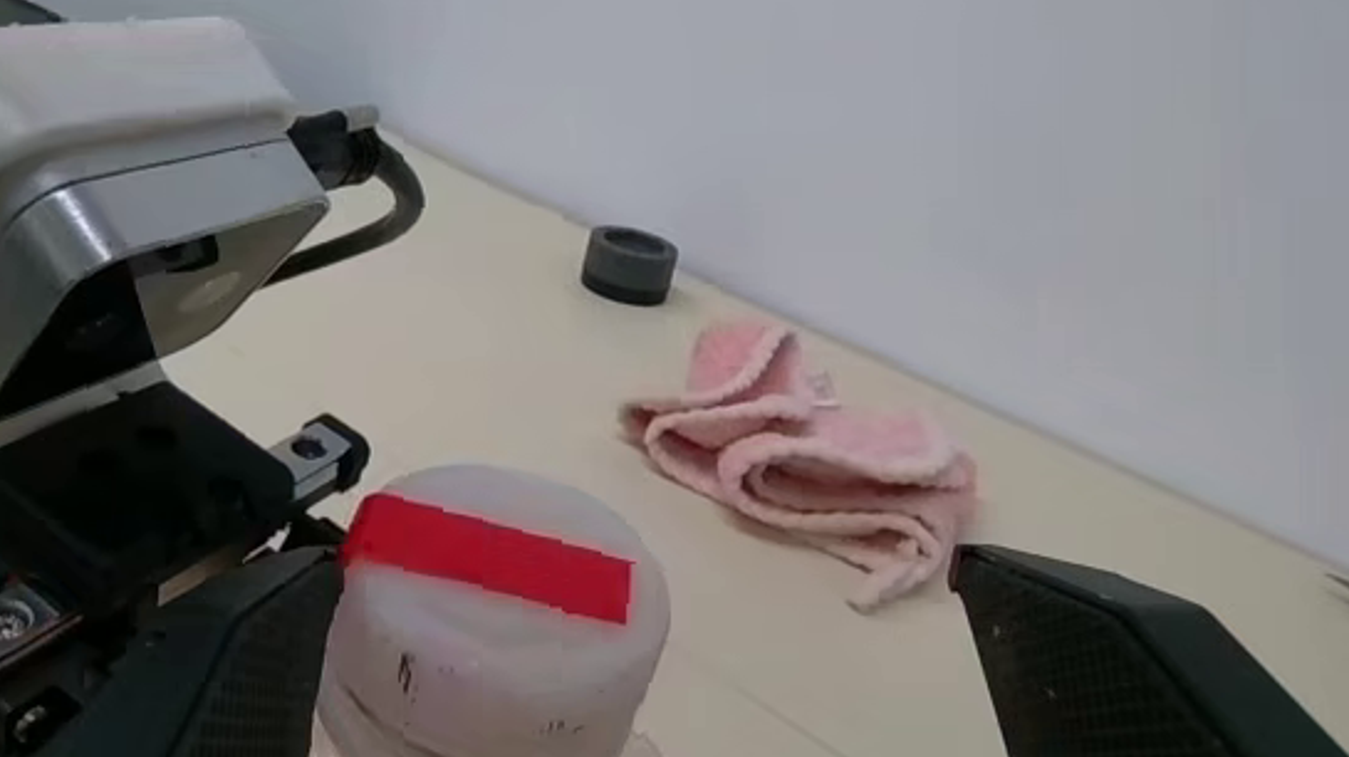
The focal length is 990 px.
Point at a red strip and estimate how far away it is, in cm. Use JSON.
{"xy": [426, 540], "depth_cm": 11.6}
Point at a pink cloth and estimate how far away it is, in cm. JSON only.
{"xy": [867, 486], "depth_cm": 46.5}
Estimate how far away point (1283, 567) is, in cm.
56.2
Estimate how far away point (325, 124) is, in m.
0.141
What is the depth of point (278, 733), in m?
0.082
